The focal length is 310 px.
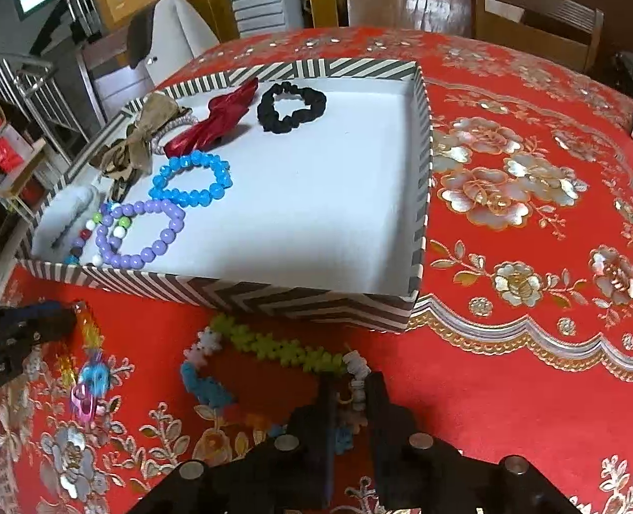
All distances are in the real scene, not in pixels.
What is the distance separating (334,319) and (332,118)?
0.175m

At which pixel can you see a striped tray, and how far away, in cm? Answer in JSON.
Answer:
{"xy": [222, 287], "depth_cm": 12.0}

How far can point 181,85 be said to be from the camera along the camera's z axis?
0.277m

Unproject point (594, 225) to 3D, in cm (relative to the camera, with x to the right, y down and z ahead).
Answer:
(19.0, -3.1, 15.0)

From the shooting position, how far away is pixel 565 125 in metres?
0.221

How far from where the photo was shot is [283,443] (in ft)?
0.237

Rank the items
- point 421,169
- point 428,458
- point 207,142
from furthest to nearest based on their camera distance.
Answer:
point 207,142 > point 421,169 > point 428,458

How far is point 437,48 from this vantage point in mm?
343

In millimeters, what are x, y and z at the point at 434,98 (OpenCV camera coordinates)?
(104, -153, 249)

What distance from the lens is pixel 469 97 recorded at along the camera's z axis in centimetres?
24.9

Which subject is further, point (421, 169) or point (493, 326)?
point (421, 169)

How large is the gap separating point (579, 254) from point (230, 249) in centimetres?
21.2

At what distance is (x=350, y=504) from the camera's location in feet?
0.308

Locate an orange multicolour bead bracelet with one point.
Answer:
(92, 352)

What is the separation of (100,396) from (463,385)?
7.73 inches

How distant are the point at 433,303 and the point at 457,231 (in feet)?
0.159

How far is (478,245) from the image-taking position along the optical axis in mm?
153

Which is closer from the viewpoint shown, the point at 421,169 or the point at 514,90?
the point at 421,169

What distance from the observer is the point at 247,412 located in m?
0.123

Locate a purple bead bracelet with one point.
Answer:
(142, 234)
